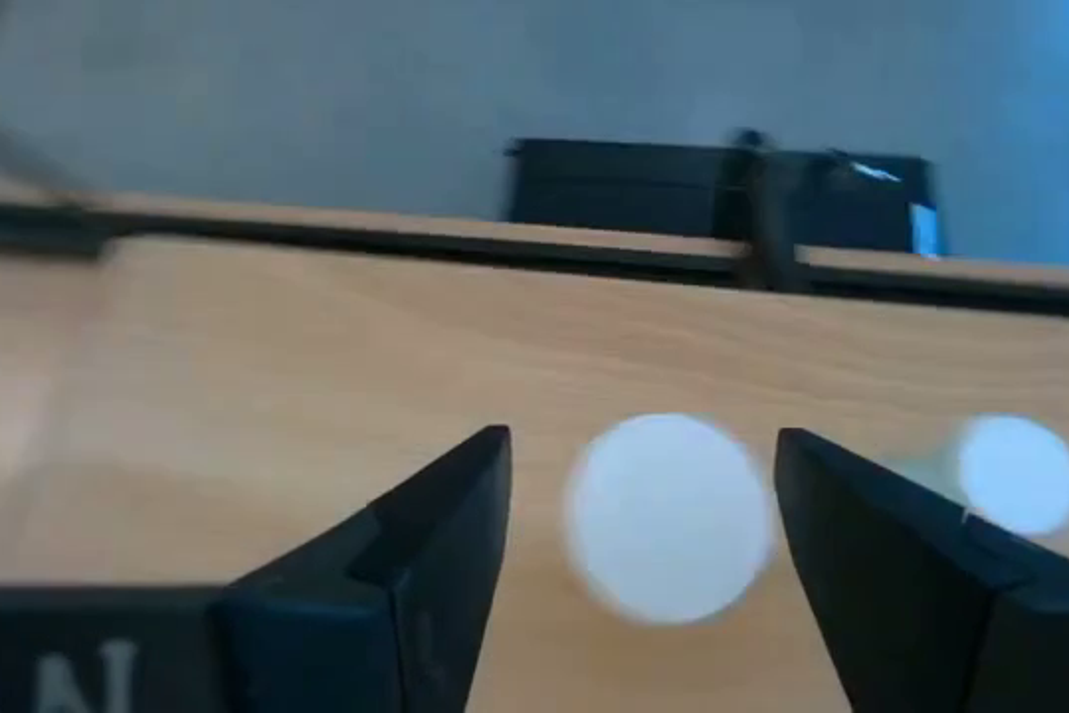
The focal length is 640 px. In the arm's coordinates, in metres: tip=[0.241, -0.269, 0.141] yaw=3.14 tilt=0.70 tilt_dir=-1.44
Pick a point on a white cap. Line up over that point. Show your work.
White cap: pixel (670, 506)
Going straight down, the gripper lands at: (653, 489)
Error right in the image: about 0.004 m
Error up in the image: about -0.003 m
Image right, in the arm's axes = (cos(yaw), sin(yaw)) = (cos(3.14), sin(3.14)) = (-1.000, 0.002)
Image up, in the arm's axes = (-sin(yaw), cos(yaw)) = (-0.002, -1.000)
Move = error right * image right + error up * image up = 0.004 * (-1.000, 0.002) + (-0.003) * (-0.002, -1.000) = (-0.004, 0.003) m
Goal = tip + move = (0.241, -0.269) + (-0.004, 0.003) = (0.237, -0.266) m
Length of the move = sqrt((-0.004)^2 + 0.003^2) = 0.005 m
Lined up before moving (within 0.02 m)? 0.005 < 0.02, so yes
